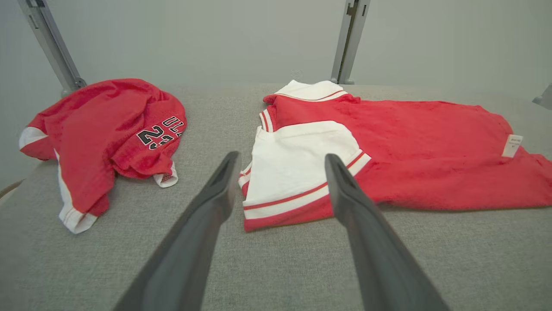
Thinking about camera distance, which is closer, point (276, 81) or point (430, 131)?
point (430, 131)

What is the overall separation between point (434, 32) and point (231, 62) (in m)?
0.766

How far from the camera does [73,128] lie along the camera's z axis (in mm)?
250

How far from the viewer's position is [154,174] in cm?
22.8

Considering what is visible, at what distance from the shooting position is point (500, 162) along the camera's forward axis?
27.8cm

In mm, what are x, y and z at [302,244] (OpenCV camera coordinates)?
(25, 91, 200)

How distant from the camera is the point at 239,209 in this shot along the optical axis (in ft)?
0.723

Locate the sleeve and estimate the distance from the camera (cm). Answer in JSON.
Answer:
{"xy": [297, 168], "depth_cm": 24.5}

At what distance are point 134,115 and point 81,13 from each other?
0.697m

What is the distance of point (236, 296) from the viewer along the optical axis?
170 mm

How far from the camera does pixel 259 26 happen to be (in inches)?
28.31

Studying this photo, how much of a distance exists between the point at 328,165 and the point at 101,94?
370mm

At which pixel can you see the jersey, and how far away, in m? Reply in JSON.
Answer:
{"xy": [108, 134], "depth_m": 0.238}

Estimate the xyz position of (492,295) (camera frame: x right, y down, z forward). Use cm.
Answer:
(20.2, 13.7, 18.1)

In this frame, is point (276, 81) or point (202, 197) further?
point (276, 81)

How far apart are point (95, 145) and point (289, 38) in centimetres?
70.0

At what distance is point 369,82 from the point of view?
2.880ft

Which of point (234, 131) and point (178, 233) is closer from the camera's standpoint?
point (178, 233)

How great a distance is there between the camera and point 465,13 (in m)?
0.719
